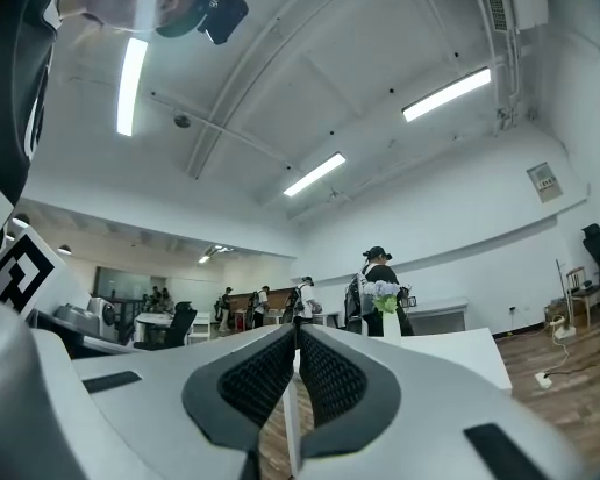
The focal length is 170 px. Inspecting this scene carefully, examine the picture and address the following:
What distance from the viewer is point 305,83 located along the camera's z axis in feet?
5.660

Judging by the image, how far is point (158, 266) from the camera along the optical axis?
473.0 centimetres

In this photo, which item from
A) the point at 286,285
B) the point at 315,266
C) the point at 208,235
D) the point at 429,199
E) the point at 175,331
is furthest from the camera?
the point at 286,285

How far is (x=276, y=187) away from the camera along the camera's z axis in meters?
3.571

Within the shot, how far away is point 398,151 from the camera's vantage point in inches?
103.80

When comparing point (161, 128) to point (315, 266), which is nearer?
point (161, 128)

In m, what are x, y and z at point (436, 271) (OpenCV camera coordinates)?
(2.140, 0.503, 2.345)

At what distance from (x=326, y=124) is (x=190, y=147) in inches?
89.91

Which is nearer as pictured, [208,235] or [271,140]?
[271,140]

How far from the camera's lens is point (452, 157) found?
222.3 cm

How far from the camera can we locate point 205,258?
17.234 ft

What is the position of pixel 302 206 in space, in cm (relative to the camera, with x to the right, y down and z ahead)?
(7.0, -81.1, 417.3)

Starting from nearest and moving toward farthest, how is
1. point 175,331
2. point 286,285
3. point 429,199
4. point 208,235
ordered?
point 175,331 < point 429,199 < point 208,235 < point 286,285

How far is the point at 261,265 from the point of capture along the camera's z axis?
5695mm

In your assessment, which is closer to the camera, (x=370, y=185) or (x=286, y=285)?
(x=370, y=185)

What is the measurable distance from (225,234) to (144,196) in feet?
5.187

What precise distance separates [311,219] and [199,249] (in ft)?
12.149

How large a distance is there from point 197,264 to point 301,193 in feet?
13.246

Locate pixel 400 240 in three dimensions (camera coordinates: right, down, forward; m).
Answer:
(1.747, 0.007, 2.820)

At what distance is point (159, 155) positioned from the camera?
8.414 feet

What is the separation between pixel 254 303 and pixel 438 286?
3881mm

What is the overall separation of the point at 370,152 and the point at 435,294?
256.1cm

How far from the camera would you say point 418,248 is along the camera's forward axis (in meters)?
2.586
